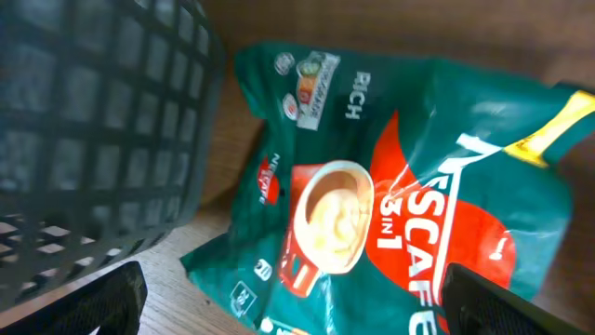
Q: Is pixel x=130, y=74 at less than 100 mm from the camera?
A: no
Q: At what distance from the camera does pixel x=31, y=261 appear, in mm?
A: approx. 141 mm
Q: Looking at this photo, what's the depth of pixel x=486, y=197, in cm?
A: approx. 17.7 cm
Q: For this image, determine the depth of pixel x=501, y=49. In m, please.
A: approx. 0.216 m
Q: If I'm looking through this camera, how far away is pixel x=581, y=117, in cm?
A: approx. 16.0 cm
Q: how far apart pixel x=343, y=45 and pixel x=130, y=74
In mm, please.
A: approx. 166 mm
